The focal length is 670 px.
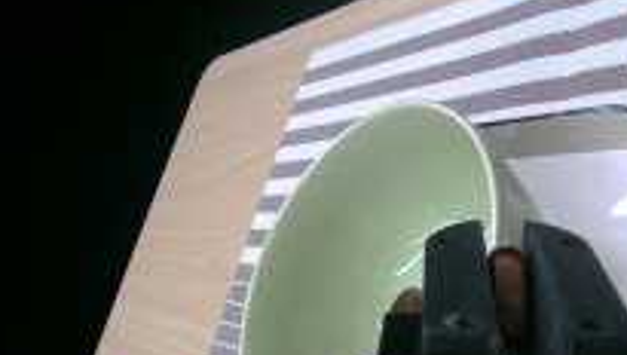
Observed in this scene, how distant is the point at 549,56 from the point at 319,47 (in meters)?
0.212

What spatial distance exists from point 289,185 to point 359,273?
160mm

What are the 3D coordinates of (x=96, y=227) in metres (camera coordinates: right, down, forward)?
(-0.358, 0.088, 1.198)

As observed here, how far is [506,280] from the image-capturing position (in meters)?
0.100

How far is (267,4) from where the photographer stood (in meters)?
1.431

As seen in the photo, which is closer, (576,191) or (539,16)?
(576,191)

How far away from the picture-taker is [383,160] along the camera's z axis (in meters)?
0.246

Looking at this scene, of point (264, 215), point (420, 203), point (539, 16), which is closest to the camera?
point (420, 203)

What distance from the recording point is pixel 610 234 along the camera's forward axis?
0.210 m

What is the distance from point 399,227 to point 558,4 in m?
0.122

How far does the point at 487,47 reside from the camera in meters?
0.310

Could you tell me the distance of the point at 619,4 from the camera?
0.825 ft

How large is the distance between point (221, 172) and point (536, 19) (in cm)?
28.6

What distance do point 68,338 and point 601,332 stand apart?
3.930 ft

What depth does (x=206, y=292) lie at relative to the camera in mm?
455

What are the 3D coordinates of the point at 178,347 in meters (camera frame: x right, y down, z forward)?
(-0.087, 0.113, 0.457)

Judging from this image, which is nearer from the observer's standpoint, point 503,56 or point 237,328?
point 503,56

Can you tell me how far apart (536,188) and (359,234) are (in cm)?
7.1

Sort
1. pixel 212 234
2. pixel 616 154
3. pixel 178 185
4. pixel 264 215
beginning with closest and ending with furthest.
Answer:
pixel 616 154 → pixel 264 215 → pixel 212 234 → pixel 178 185

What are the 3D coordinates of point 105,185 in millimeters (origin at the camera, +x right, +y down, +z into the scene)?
(-345, 16, 1211)

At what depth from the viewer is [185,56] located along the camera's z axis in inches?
51.67

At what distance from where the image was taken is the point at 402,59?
36.9 cm

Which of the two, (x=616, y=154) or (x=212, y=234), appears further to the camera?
(x=212, y=234)
